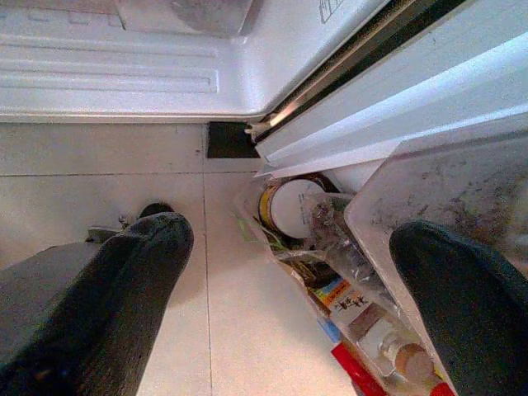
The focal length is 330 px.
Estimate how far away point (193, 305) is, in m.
0.628
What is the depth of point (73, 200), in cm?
58.2
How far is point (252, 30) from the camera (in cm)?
48.0
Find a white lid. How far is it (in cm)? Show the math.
Pixel: (290, 219)
Edge pixels: (285, 234), (302, 179)
Size in the image = sqrt((302 - 285)**2 + (234 - 179)**2) = 58 px
Real size ~ 7.5 cm
Depth = focal length * real size / size in the image = 330 * 7.5 / 58 = 42.7 cm
